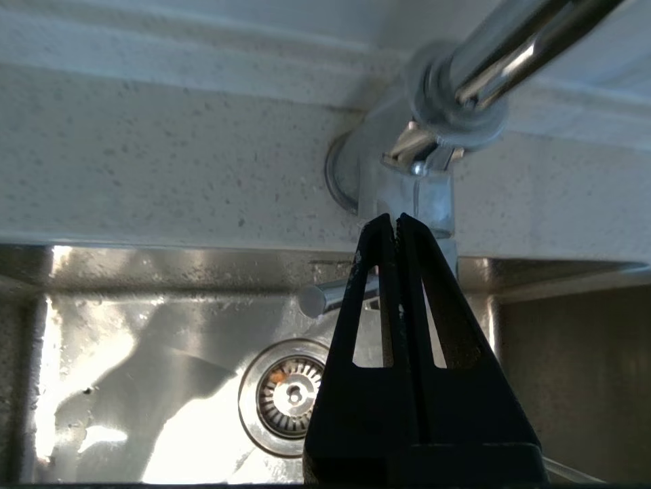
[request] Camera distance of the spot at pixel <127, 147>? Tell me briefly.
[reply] The depth is 10.6 inches.
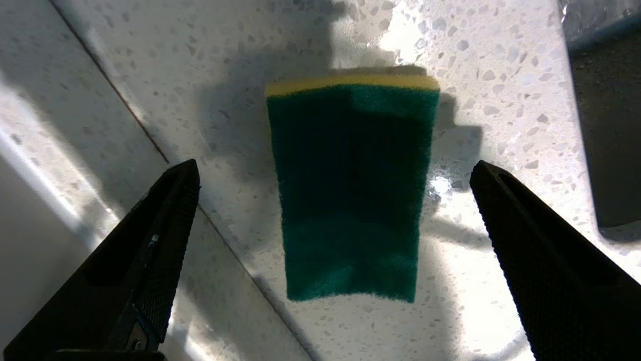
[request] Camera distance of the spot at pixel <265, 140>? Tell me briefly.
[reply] The depth is 5.9 inches.
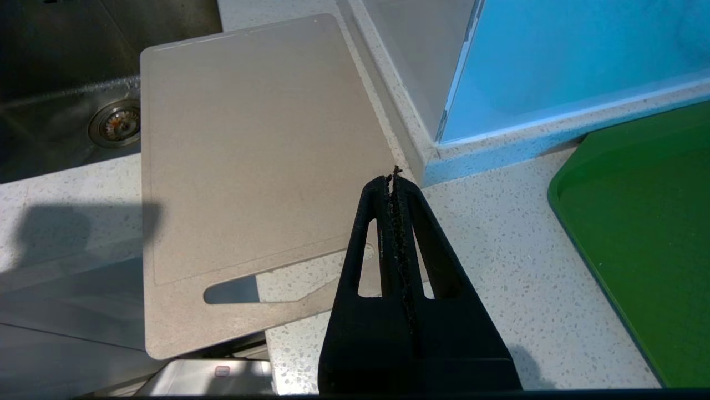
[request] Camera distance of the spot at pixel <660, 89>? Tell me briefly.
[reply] The depth is 14.0 inches.
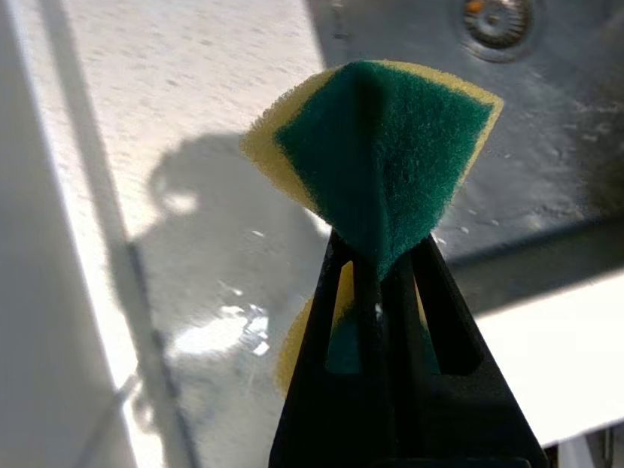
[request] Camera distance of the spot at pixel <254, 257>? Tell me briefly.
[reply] The depth is 12.8 inches.
